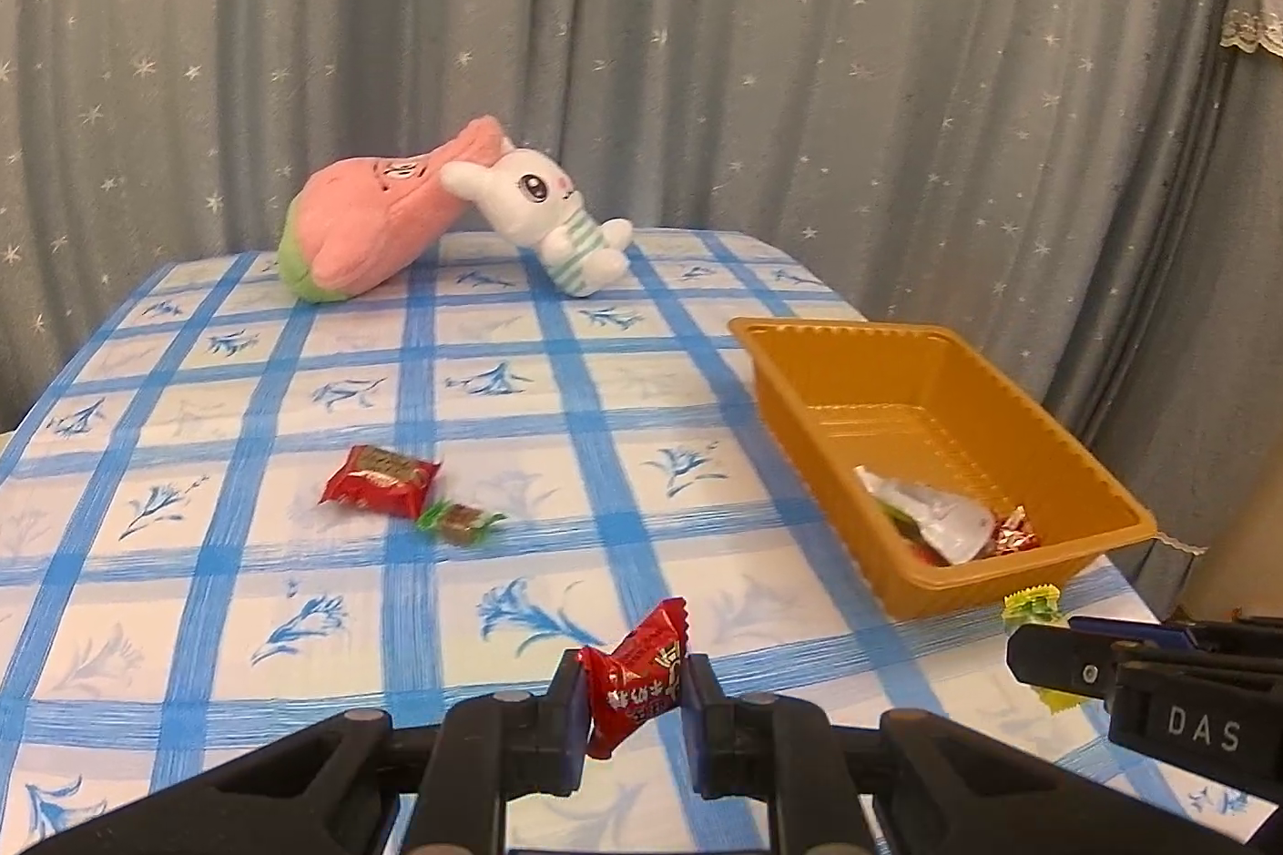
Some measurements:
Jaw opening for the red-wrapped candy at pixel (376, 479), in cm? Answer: 3.6
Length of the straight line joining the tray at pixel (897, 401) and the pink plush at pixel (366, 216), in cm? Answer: 48.8
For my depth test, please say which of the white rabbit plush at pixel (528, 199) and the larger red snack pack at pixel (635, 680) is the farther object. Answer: white rabbit plush
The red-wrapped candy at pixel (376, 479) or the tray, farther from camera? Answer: tray
